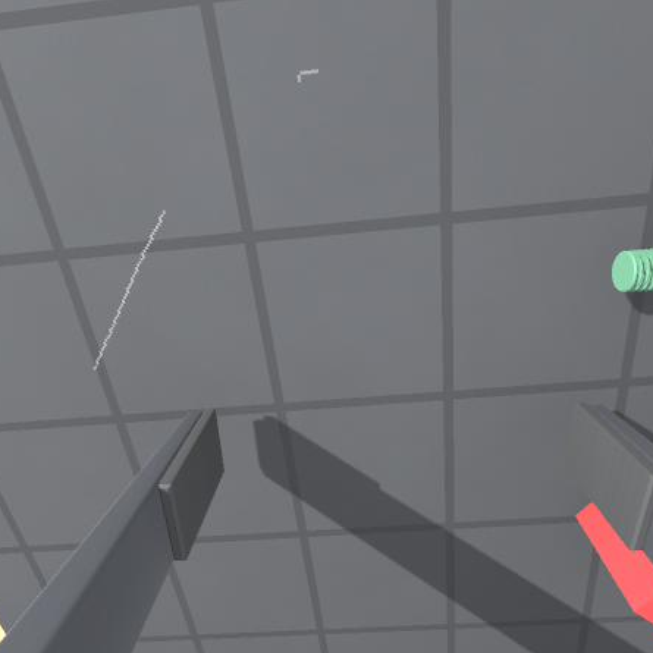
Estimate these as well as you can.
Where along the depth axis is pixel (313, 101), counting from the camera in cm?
8.4 centimeters.

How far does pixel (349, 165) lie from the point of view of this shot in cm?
8.7 centimeters.

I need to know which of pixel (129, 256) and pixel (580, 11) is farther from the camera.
Pixel (129, 256).

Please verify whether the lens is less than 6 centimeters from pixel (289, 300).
No.

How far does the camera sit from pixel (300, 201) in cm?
9.0 centimeters.

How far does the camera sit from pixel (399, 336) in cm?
9.8 centimeters.

